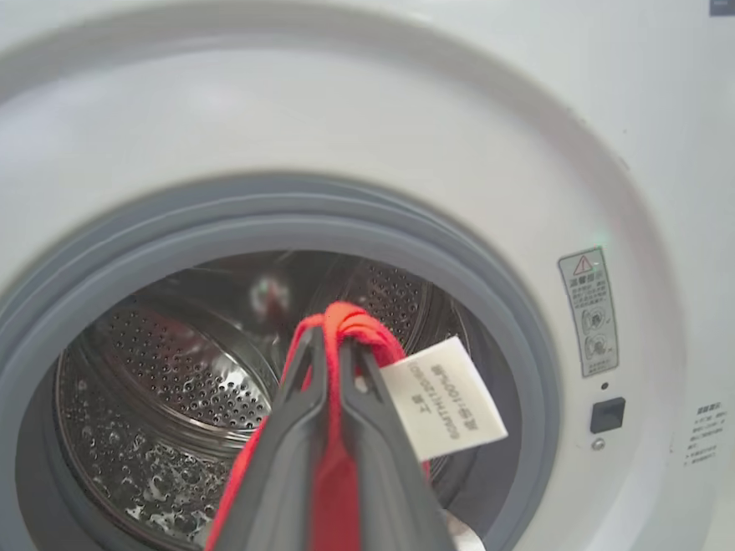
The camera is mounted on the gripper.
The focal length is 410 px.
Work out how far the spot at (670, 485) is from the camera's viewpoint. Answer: 26.2 cm
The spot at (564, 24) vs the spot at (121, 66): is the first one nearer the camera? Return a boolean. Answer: False
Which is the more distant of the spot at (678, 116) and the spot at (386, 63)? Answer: The spot at (678, 116)
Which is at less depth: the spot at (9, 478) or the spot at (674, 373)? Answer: The spot at (9, 478)
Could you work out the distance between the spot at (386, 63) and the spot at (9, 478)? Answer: 24.6 cm
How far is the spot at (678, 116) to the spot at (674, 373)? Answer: 14.1 cm
